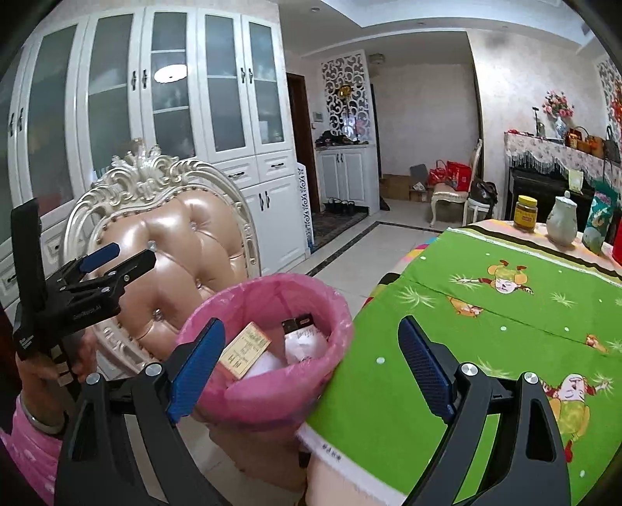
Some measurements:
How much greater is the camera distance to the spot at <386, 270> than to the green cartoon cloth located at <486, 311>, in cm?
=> Around 162.8 centimetres.
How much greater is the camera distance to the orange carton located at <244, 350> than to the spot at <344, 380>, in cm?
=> Around 10.5 centimetres.
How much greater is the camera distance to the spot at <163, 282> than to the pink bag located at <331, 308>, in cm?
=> Around 6.4 centimetres.
